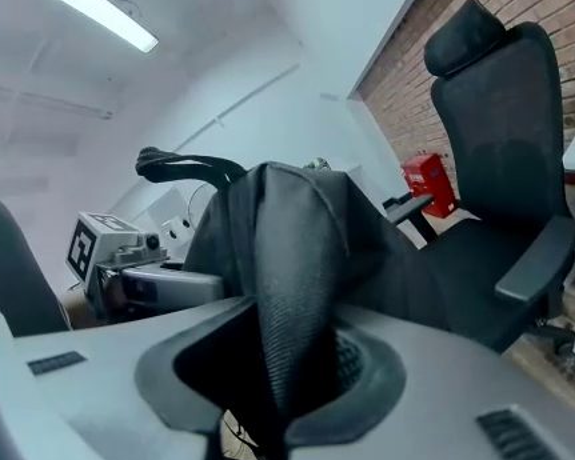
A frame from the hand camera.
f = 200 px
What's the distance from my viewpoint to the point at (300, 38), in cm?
From where the picture was taken, the point at (300, 38) is about 174.9 cm away.
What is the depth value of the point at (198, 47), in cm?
Relative to the camera, the point at (198, 47) sits at a depth of 190.9 cm.
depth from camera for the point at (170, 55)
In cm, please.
The point at (170, 55) has a depth from the camera of 180.0 cm.
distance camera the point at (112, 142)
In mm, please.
From the lens, the point at (112, 142) is about 2440 mm away.
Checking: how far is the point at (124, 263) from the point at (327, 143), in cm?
From the point at (124, 263) to the point at (327, 143) it is 235.1 cm.
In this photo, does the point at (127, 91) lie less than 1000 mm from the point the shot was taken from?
No.
